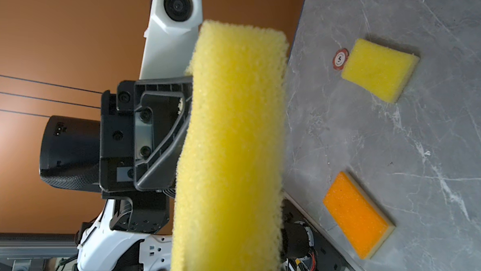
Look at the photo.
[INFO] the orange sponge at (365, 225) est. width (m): 0.07
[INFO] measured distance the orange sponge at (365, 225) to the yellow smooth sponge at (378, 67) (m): 0.23
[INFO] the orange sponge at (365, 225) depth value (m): 0.42
